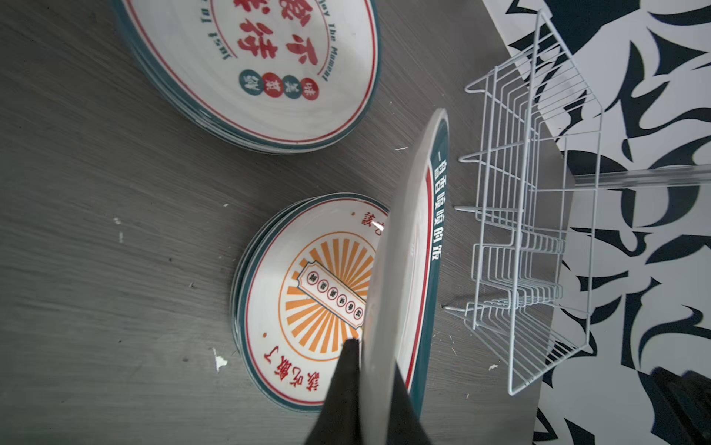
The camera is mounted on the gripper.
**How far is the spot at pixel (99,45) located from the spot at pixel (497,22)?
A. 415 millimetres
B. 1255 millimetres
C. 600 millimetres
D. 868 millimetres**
C

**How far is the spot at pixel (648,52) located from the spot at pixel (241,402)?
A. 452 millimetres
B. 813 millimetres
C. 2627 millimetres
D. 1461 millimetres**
B

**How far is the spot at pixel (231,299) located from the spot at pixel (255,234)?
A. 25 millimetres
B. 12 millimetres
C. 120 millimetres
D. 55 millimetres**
D

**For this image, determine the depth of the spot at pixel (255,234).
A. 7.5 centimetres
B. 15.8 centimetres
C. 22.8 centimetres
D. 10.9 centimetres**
C

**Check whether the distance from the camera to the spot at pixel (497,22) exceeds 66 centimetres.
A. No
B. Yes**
A

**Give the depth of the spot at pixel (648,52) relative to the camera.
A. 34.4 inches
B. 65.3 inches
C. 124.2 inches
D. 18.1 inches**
D

